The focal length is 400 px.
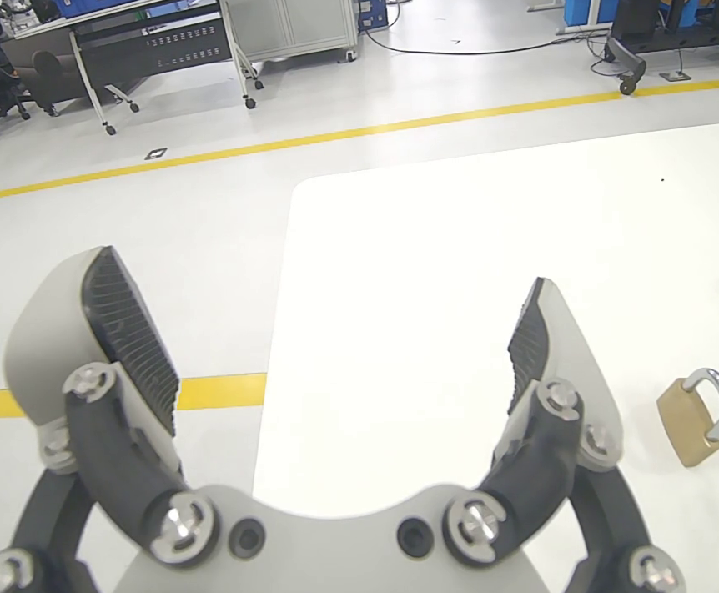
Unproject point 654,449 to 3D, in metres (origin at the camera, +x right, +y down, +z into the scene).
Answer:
(0.190, 0.099, 0.263)

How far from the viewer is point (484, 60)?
2451mm

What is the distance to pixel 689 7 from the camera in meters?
1.976

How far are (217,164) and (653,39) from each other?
92.19 inches

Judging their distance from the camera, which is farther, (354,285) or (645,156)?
(645,156)

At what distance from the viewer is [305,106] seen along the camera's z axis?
238.6 centimetres

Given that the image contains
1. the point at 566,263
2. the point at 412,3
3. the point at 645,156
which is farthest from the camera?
the point at 412,3

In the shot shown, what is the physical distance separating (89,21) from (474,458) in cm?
305.5

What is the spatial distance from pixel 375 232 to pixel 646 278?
9.85 inches

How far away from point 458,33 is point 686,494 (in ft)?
11.129

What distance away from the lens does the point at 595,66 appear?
85.97 inches

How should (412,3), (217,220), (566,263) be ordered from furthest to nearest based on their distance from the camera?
(412,3)
(217,220)
(566,263)

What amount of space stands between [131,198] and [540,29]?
291.6 cm

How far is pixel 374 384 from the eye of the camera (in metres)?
0.318

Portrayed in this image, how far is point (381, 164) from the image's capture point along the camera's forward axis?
72.26 inches

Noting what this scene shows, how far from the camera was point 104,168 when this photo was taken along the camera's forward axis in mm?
2236

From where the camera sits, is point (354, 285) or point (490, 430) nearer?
point (490, 430)

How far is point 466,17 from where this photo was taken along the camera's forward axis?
309.9 centimetres

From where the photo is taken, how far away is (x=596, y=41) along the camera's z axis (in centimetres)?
239.2

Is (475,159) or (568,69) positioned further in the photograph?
(568,69)

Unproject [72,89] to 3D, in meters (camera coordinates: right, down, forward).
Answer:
(-2.267, -1.625, 2.845)

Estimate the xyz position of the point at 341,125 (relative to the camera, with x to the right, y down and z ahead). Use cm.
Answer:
(-9.8, -94.8, 213.9)

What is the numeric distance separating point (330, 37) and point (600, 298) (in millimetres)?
3126
